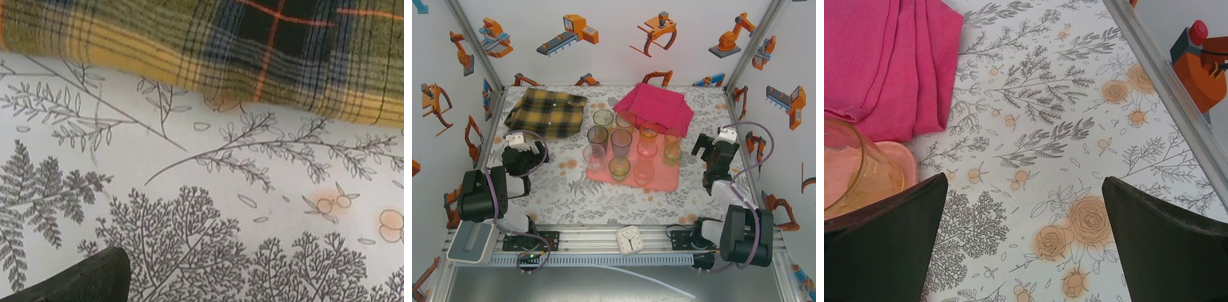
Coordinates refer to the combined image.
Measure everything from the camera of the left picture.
Lateral offset, tool tip to the plaid cloth seen at column 276, row 20, in millimeters? Reply in plain English.
Around 4 mm right.
Along the approach axis, how far is the plaid cloth seen at column 276, row 20 ahead of the jaws, in millimeters? Reply in plain English.
The plaid cloth seen at column 276, row 20 is 103 mm ahead.
